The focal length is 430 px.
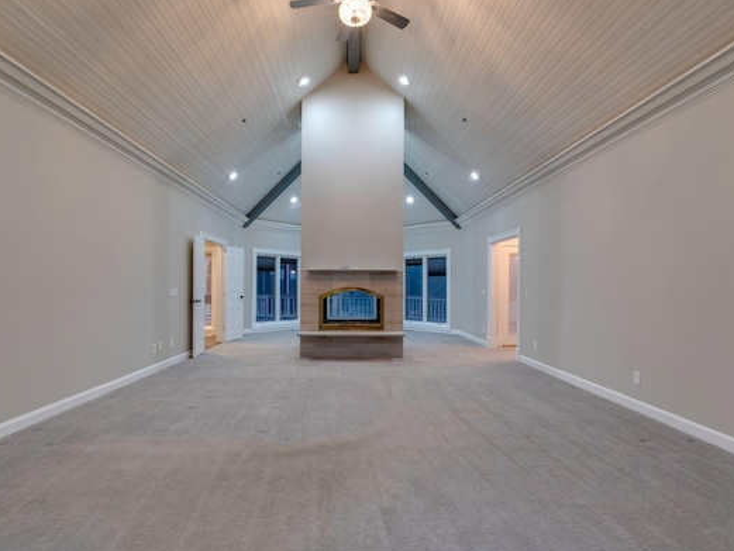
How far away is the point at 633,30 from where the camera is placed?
11.1ft

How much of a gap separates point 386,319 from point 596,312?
308cm

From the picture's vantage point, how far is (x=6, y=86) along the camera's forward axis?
3014 millimetres

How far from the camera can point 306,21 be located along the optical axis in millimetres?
5334

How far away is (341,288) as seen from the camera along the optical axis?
6.95 metres

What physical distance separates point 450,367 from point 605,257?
2.58 m

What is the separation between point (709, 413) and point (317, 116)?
6219 millimetres

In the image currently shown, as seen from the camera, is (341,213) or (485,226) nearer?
(341,213)

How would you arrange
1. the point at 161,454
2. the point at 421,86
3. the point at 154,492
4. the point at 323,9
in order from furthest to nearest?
the point at 421,86
the point at 323,9
the point at 161,454
the point at 154,492

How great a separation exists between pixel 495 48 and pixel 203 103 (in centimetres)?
339

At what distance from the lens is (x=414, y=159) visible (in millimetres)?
9259

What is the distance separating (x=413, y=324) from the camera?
1164cm

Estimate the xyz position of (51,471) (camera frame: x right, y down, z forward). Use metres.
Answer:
(-1.89, 1.17, 2.47)

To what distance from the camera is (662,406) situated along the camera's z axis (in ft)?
12.2

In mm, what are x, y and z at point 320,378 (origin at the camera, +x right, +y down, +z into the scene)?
(-589, 1288, 5363)

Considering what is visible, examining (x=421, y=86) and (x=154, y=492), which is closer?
(x=154, y=492)

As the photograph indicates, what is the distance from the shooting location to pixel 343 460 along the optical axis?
9.08ft

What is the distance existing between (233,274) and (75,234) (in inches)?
203

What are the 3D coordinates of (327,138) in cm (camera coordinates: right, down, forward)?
(-65, -222, 706)

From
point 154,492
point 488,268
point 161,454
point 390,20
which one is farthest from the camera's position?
point 488,268

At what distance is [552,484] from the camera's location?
2.48 metres

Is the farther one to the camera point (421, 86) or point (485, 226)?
point (485, 226)

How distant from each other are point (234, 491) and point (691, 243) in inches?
146
